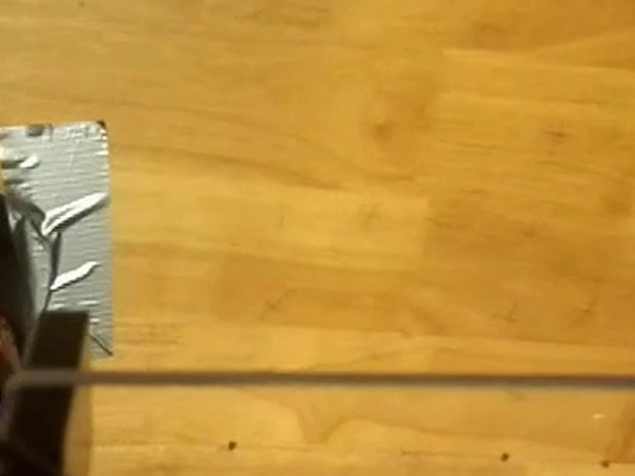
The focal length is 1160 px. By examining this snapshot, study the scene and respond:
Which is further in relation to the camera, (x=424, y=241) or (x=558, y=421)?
(x=558, y=421)

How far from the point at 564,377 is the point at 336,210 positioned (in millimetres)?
173

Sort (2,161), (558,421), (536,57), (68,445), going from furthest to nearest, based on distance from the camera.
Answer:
(558,421) > (536,57) > (2,161) > (68,445)

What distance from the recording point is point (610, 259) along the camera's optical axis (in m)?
0.613

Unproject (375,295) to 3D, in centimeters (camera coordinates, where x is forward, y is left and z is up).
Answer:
(58.6, -2.8, -2.9)

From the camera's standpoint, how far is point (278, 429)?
2.006 ft

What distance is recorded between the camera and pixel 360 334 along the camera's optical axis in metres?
0.596

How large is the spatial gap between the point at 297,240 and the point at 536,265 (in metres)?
0.128

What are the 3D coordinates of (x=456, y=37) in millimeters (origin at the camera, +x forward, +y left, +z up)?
(527, -61, 90)

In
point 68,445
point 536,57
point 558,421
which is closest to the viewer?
point 68,445

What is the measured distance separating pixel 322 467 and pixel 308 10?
257 millimetres

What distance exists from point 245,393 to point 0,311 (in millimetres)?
179

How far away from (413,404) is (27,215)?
9.31 inches

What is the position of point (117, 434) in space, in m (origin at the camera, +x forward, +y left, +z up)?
(0.585, 0.102, -0.100)

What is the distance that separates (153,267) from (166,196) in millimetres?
38

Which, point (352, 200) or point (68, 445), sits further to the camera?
point (352, 200)

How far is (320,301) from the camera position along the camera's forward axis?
580mm

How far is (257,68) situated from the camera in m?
0.509

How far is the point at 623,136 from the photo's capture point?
22.76 inches

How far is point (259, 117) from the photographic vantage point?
0.521m

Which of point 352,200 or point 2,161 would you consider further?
point 352,200

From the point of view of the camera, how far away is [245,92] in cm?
51.3

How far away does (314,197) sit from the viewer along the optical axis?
21.63 inches
